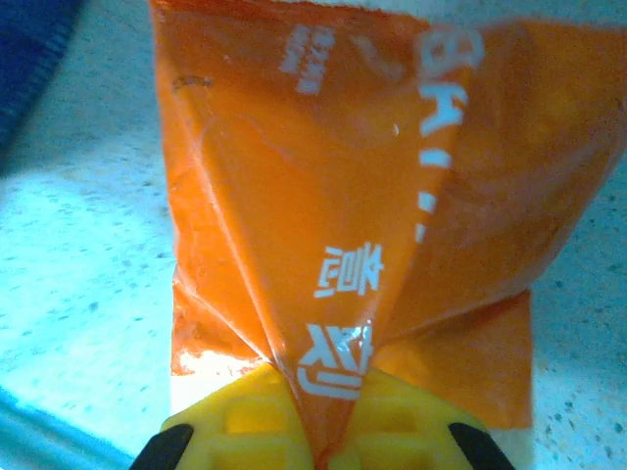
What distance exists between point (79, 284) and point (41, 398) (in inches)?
2.62

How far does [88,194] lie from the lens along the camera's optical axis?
212 millimetres

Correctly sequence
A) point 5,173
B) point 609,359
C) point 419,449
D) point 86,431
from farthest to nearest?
point 5,173 → point 86,431 → point 609,359 → point 419,449

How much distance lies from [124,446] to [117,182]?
0.139m

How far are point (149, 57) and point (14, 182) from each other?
4.38 inches

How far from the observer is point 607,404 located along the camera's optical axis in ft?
0.487

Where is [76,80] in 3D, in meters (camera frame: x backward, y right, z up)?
(-0.220, -0.138, 0.092)

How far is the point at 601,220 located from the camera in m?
0.153

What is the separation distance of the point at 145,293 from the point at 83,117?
0.108 metres

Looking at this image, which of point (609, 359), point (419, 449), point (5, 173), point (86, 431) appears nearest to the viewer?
point (419, 449)

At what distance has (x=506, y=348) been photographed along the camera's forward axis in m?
0.155

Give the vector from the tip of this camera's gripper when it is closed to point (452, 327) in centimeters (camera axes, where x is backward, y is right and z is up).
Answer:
(-5.7, 5.3, 0.0)

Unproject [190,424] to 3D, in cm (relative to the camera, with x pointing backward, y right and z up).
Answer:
(-6.3, -2.1, -3.1)

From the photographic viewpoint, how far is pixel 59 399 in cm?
20.7

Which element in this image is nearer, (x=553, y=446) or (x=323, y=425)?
(x=323, y=425)

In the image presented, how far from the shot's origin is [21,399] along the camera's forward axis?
0.700ft

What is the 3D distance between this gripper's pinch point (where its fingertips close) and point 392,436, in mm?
36

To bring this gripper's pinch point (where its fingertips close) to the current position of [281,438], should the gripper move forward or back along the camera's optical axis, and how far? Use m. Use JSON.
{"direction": "back", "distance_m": 0.034}

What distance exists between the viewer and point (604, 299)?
0.151 metres

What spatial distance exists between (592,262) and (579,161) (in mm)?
41

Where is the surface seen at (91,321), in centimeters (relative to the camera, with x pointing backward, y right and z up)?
(-20.6, -12.1, -4.5)

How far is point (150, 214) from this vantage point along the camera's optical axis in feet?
0.664

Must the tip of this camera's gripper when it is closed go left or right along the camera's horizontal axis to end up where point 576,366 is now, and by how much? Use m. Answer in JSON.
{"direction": "right", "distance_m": 0.103}

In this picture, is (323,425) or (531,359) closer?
(323,425)

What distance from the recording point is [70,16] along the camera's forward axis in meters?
0.217

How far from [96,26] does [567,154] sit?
0.253 m
